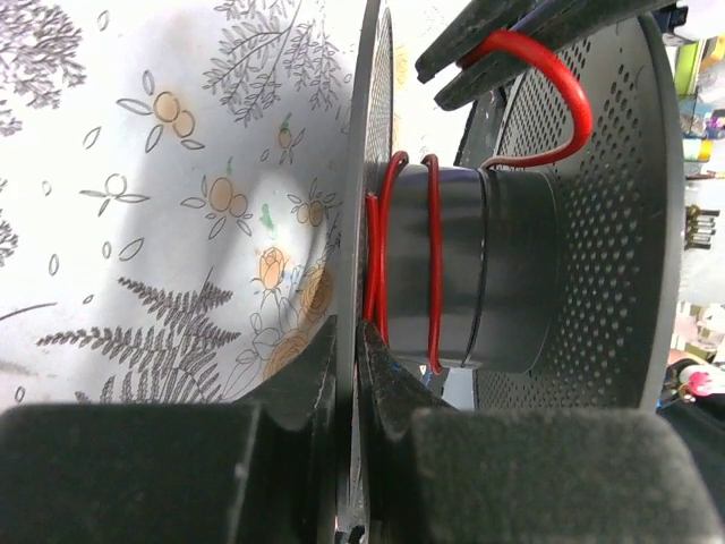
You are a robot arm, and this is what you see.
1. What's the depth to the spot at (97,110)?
The spot at (97,110) sits about 12.8 centimetres away.
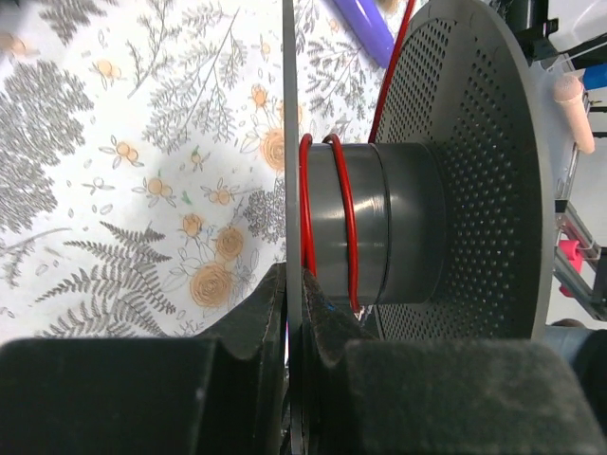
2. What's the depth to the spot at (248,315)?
The spot at (248,315) sits about 9.4 centimetres away.
